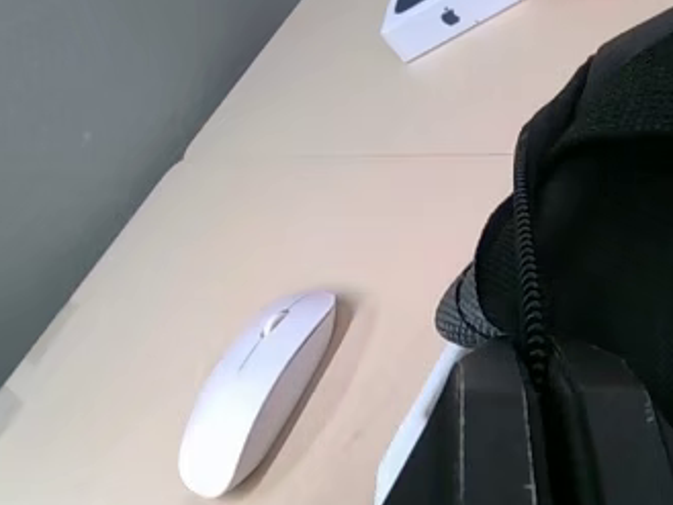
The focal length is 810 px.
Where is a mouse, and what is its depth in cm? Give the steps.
Location: (256, 391)
Endpoints: (192, 492), (313, 290)
Apparent size = sqrt((313 - 192)^2 + (492 - 290)^2) = 235 px
Physical size: about 10.9 cm
Depth = focal length * physical size / apparent size = 810 * 10.9 / 235 = 37.6 cm
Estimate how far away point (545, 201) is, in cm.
11.7
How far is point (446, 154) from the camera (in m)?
0.413
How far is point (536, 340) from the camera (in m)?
0.093
